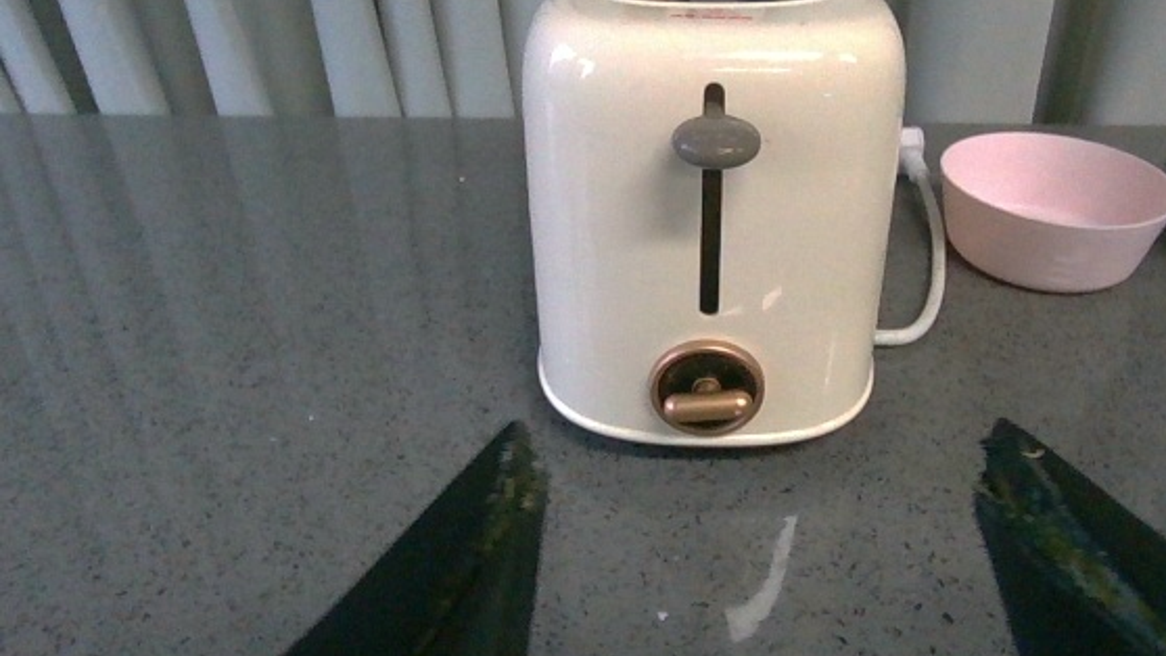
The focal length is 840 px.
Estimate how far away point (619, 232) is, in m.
0.27
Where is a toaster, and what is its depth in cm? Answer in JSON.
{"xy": [713, 130], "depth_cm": 23.1}
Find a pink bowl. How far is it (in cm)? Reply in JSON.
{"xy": [1083, 239], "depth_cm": 39.1}
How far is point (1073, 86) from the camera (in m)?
0.66
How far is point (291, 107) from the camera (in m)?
0.67
